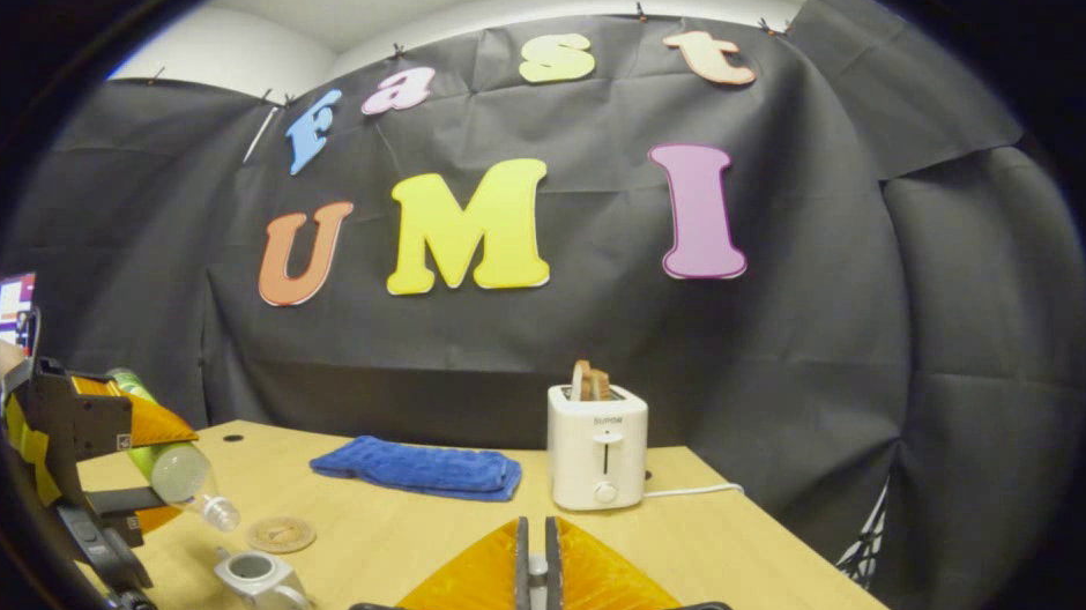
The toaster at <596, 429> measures 12.6 centimetres across.
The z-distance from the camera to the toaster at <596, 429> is 43.8 centimetres.
